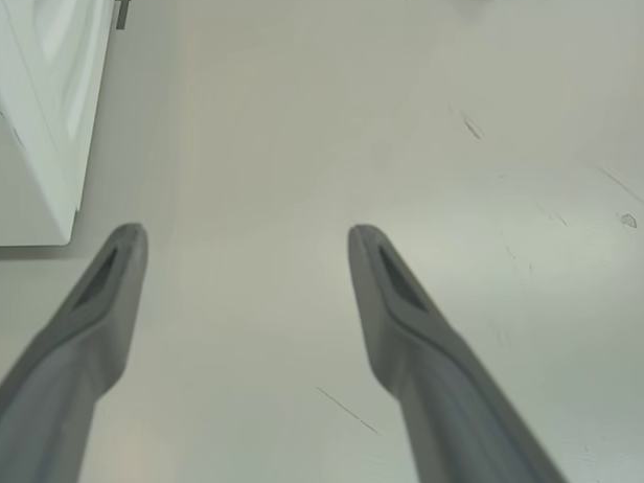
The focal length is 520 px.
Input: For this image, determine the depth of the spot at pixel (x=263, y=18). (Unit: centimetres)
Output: ~72.4 cm
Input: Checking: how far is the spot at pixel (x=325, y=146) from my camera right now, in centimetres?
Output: ~60.1 cm
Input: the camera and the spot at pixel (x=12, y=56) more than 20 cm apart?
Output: Yes
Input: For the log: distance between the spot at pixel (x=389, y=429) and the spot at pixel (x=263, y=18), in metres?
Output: ~0.571 m
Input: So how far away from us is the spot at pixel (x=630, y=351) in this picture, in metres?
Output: ~0.521 m
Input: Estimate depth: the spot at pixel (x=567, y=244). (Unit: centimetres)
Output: ~58.1 cm
